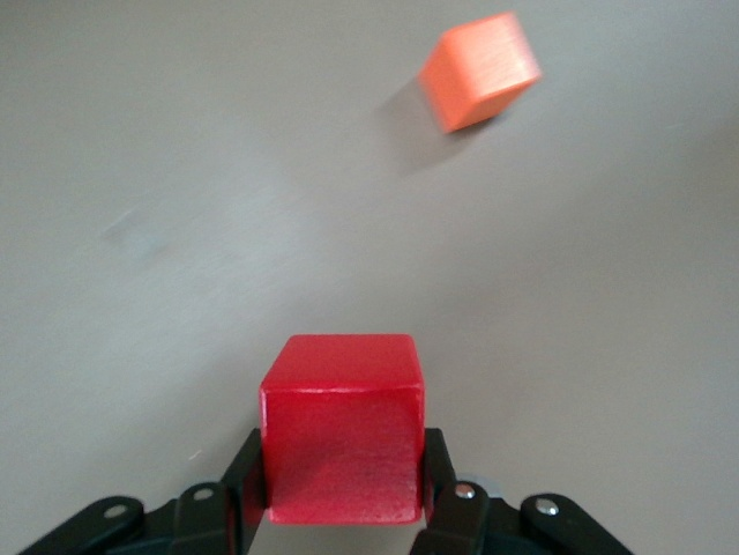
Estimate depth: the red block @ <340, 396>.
5.3 inches
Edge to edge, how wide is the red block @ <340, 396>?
1.9 inches
